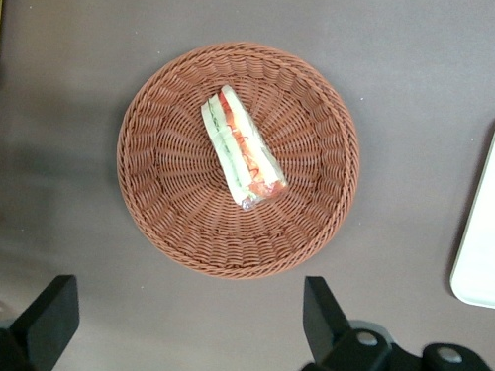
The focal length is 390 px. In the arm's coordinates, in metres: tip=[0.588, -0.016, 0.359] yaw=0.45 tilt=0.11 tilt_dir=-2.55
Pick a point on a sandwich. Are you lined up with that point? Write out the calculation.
Sandwich: at (243, 152)
Where the gripper would land: (236, 164)
Offset right in the picture ≈ 0.007 m
Offset up in the picture ≈ 0.011 m
Picture right, in the arm's axes = (cos(yaw), sin(yaw)) = (cos(0.45), sin(0.45)) = (0.900, 0.435)
Picture up, in the arm's axes = (-sin(yaw), cos(yaw)) = (-0.435, 0.900)
Move = offset right · picture right + offset up · picture up = 0.007 · (0.900, 0.435) + 0.011 · (-0.435, 0.900) = (0.002, 0.013) m
Goal = tip + move = (0.588, -0.016) + (0.002, 0.013) = (0.590, -0.003) m
Distance to move = √(0.002² + 0.013²) = 0.013 m
Lined up (within 0.02 m)? 0.013 < 0.02, so yes
